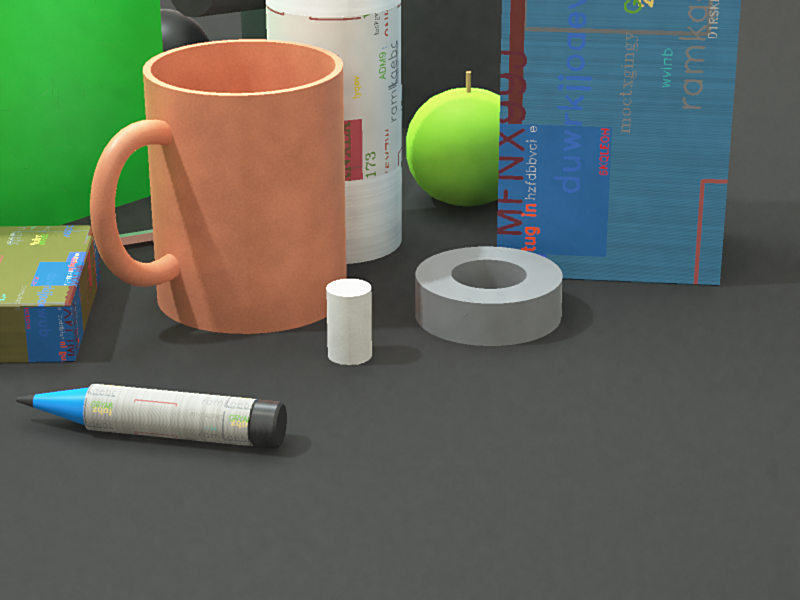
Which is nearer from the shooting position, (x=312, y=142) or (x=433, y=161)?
(x=312, y=142)

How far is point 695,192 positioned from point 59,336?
0.28 meters

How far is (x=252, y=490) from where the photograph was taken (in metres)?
0.63

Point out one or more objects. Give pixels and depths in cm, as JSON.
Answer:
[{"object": "mug", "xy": [236, 185], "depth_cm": 72.0}, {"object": "marker", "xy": [168, 414], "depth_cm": 65.2}]

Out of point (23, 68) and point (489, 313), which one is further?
point (23, 68)

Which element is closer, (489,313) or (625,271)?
(489,313)

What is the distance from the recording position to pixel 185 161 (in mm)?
722

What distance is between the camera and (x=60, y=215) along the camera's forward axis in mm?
860

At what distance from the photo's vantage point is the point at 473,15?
985mm

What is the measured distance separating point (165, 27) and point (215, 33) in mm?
184

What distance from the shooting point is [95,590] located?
56.8 centimetres

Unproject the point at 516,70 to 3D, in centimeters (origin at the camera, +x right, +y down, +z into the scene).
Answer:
(5.0, -9.8, 76.2)

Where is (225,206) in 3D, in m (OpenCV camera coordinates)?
(-0.071, -0.038, 0.724)

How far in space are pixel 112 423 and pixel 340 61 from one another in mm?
190

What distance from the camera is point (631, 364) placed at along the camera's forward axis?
71.8cm

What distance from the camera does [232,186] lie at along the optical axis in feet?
2.36

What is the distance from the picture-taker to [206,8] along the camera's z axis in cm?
80.8

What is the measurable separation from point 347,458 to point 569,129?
7.92 inches
